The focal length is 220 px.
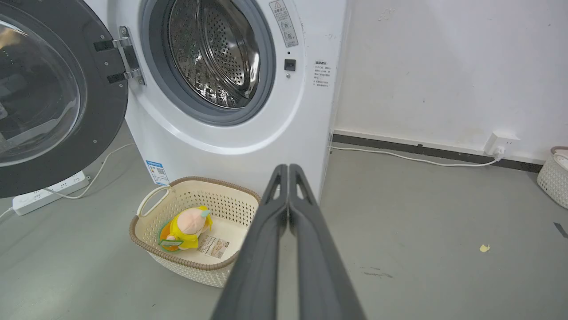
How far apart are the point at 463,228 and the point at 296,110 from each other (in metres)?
0.674

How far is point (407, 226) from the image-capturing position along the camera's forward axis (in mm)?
692

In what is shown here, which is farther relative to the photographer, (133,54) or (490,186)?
(490,186)

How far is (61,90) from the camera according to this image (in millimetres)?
439

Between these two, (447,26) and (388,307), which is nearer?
(388,307)

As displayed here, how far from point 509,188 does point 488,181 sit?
72 millimetres

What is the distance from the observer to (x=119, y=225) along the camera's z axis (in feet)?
2.274

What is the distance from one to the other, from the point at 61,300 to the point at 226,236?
43.4cm

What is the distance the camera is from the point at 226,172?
0.643 meters

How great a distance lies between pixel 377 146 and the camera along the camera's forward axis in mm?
1037

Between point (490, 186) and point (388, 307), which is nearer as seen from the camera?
point (388, 307)

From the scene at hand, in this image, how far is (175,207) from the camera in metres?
0.641

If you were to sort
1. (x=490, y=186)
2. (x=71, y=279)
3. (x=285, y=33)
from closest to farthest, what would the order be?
1. (x=285, y=33)
2. (x=71, y=279)
3. (x=490, y=186)

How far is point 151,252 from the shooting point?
0.462 metres

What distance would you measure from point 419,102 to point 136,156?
1.276 metres

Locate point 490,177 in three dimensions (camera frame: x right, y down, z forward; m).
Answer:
(0.856, 0.082, 0.869)

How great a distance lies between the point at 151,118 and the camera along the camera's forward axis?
0.613 meters

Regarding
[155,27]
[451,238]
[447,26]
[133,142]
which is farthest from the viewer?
[133,142]

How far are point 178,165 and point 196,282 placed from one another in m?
0.349

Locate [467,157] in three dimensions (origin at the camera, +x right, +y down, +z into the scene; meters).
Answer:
(0.812, 0.001, 0.933)

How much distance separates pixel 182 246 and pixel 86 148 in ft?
1.111

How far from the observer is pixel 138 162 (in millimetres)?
973

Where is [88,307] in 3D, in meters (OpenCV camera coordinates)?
(-0.474, 0.364, 0.496)
